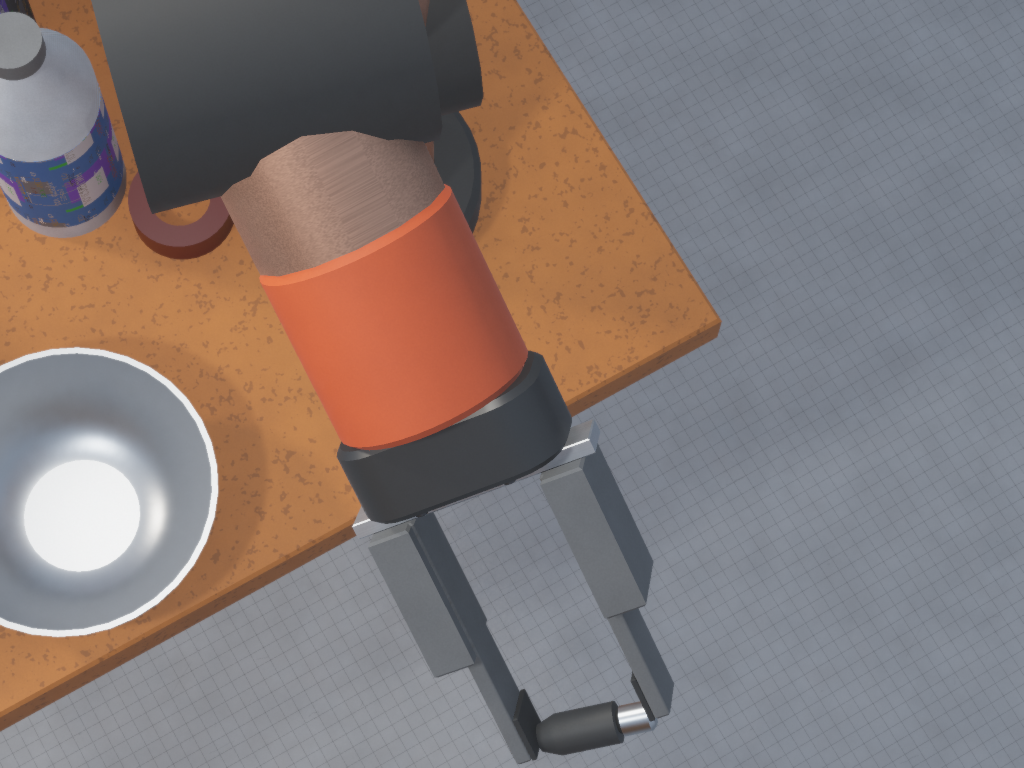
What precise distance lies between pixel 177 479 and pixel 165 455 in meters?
0.015

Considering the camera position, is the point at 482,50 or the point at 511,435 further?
the point at 482,50

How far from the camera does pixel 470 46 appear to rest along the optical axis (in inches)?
44.54

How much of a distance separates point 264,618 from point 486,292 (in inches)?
55.83

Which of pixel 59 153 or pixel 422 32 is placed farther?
pixel 59 153

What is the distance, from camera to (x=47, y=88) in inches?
47.62

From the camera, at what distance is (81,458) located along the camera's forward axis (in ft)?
4.254

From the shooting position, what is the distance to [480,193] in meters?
1.328

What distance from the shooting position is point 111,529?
1.285 metres

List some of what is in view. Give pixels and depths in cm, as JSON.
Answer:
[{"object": "plug", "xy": [592, 727], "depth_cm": 90.5}]

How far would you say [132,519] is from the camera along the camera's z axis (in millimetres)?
1287

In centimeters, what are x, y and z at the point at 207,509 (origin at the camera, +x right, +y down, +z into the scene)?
(-15.3, 6.3, 124.9)

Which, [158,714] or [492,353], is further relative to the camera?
[158,714]

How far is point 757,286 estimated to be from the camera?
233.4 centimetres

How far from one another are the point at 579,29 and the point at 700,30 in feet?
0.386

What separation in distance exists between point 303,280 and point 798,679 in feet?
4.793

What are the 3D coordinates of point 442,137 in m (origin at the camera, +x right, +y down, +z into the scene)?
(-0.037, -0.131, 1.324)

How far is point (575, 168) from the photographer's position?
4.453 feet
